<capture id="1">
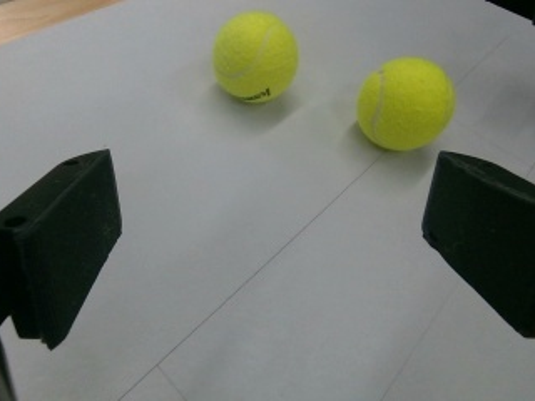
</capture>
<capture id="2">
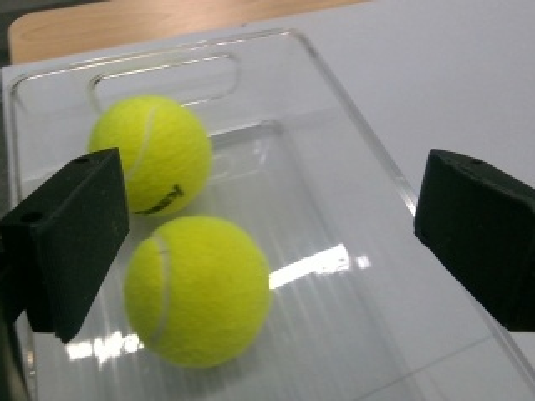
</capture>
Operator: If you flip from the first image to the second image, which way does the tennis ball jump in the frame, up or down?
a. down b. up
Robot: a
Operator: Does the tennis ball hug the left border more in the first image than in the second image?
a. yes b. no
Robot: b
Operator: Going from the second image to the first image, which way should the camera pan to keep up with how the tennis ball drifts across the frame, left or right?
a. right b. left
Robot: a
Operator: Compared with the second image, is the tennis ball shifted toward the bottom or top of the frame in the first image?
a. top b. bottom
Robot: a
